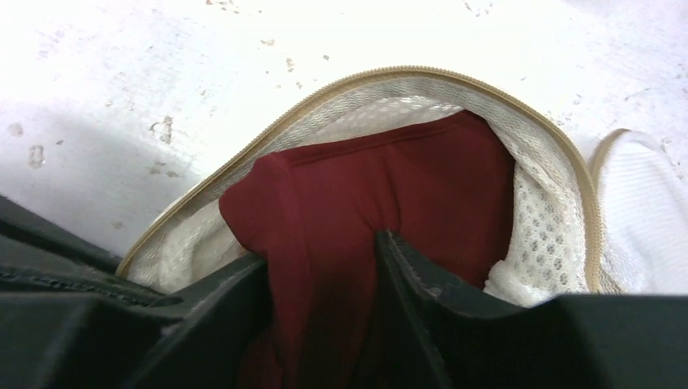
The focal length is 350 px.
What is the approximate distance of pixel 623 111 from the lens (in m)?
0.218

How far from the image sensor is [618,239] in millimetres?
204

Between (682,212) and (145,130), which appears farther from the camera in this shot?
(682,212)

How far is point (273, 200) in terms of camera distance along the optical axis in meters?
0.120

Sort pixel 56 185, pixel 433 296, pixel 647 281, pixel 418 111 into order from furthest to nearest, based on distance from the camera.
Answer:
pixel 647 281
pixel 56 185
pixel 418 111
pixel 433 296

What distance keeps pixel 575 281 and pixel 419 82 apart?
0.291 ft

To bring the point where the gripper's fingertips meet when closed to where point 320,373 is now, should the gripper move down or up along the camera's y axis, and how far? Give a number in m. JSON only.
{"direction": "down", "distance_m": 0.047}

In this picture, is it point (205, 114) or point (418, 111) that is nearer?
point (418, 111)

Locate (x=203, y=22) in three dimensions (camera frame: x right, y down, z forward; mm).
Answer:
(-76, -94, 191)

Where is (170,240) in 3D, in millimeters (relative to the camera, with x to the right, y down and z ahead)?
(-59, 16, 122)

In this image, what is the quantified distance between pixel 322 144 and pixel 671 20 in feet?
0.879

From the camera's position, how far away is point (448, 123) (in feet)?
0.469

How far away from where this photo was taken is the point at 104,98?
17.8 centimetres

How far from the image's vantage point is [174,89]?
0.183 meters

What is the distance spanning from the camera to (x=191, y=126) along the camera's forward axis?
0.181 meters

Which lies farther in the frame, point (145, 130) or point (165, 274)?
point (145, 130)

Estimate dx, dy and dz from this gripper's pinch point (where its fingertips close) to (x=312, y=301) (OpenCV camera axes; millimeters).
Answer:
(-7, 20, -23)

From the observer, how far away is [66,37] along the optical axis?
18.0cm

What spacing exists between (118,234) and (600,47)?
0.303m

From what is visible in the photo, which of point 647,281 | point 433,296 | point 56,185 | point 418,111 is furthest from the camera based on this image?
point 647,281

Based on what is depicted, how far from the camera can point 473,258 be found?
0.143 metres

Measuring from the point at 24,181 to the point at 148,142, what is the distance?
59 mm

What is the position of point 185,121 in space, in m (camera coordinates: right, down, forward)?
(-0.081, -0.038, 0.181)

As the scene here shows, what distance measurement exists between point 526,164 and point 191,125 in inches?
6.20

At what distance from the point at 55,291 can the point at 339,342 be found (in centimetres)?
8.9

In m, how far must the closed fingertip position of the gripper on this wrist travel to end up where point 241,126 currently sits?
0.082

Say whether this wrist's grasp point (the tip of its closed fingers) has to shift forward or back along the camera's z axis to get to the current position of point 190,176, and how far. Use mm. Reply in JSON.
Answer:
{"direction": "forward", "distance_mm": 28}
